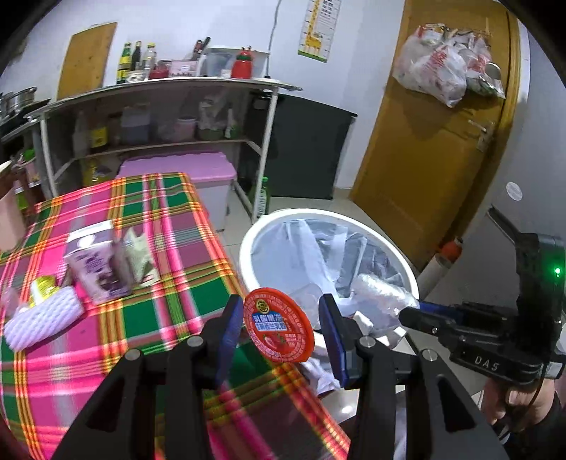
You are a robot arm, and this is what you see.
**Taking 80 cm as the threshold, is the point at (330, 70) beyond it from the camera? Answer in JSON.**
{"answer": true}

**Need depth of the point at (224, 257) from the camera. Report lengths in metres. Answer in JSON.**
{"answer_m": 0.248}

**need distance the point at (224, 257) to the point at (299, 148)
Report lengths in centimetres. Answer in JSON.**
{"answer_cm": 119.6}

